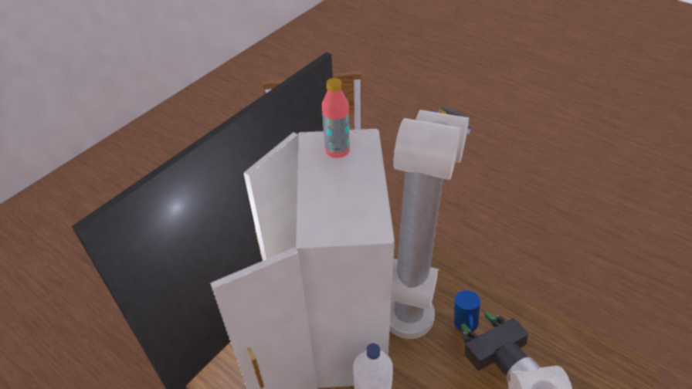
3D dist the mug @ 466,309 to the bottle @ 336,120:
2.1 feet.
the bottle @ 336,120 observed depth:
3.7 feet.
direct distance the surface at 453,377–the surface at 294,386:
1.4 feet.
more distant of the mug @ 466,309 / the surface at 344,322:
The mug @ 466,309.
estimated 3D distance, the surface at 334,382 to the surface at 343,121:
2.3 feet.
